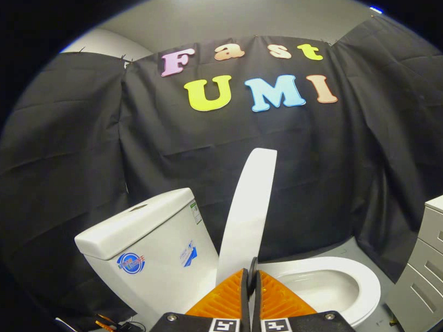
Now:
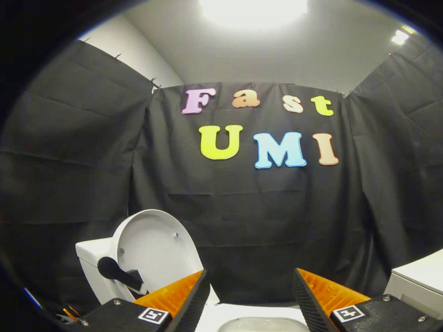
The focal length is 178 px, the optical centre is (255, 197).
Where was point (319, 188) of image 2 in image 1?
[323, 125]
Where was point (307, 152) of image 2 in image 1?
[304, 92]
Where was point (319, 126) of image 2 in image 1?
[311, 69]
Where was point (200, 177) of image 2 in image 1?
[195, 131]
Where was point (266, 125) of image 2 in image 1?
[256, 72]
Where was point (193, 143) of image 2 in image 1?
[181, 100]
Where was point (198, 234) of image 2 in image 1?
[204, 191]
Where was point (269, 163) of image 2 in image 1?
[266, 106]
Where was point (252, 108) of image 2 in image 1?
[237, 59]
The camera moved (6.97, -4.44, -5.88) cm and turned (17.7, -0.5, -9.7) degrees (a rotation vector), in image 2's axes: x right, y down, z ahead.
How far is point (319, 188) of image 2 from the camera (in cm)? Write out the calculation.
In image 1: (323, 125)
Lens distortion: too large to triangulate
Estimated depth ≈ 129.7 cm
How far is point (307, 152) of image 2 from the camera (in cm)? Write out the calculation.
In image 1: (304, 92)
Lens distortion: too large to triangulate
Estimated depth ≈ 134.6 cm
